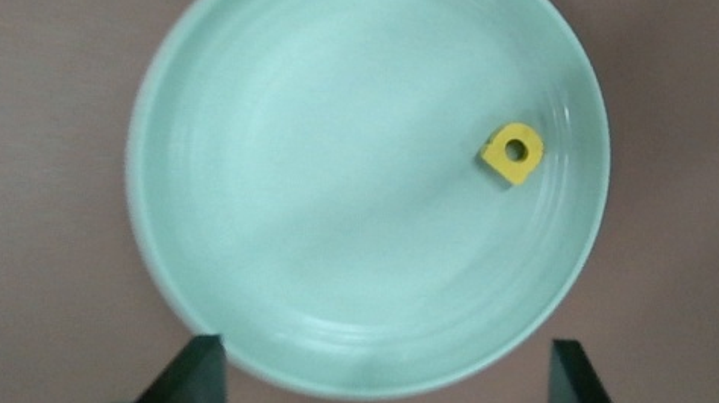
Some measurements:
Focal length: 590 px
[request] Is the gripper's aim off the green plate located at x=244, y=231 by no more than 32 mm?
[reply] no
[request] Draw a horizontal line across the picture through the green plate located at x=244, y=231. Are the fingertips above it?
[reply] No.
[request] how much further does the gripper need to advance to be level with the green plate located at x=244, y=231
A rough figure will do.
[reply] Roughly 9 cm.
